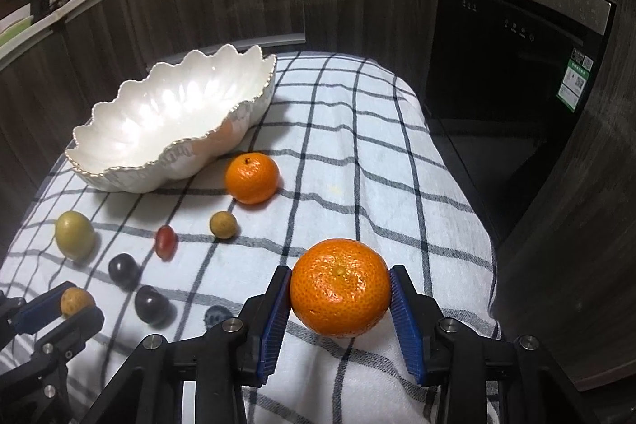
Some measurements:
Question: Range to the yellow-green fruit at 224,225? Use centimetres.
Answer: 19.8 centimetres.

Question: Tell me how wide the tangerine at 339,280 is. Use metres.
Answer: 0.039 metres or so.

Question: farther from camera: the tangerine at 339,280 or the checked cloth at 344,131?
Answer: The checked cloth is further away.

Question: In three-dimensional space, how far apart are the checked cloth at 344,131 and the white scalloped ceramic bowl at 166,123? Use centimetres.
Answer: That's roughly 25.4 centimetres.

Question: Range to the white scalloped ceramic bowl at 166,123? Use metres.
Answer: The depth is 0.326 metres.

